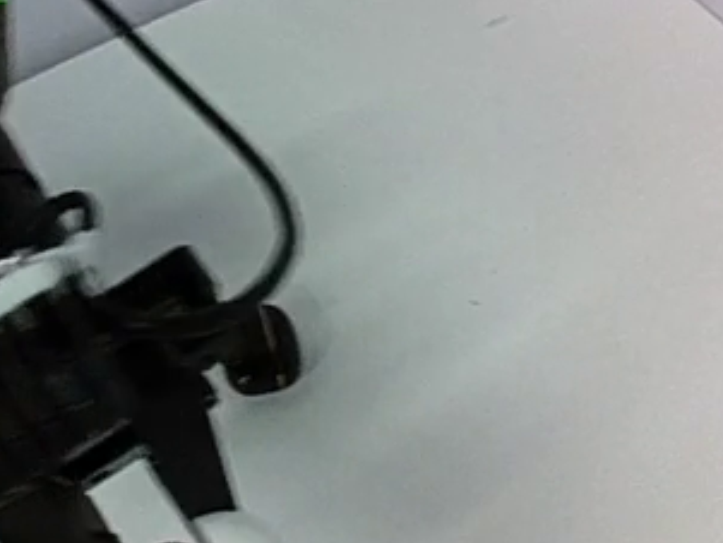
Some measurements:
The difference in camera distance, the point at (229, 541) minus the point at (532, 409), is -0.299m.
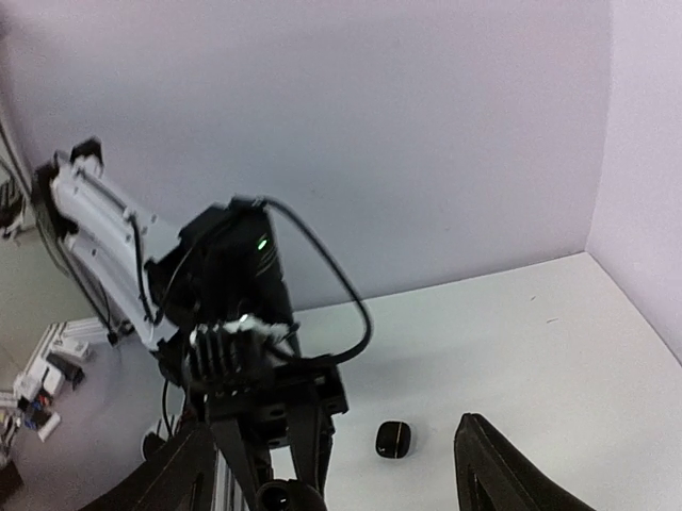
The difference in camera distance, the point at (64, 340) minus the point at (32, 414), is 0.166m.
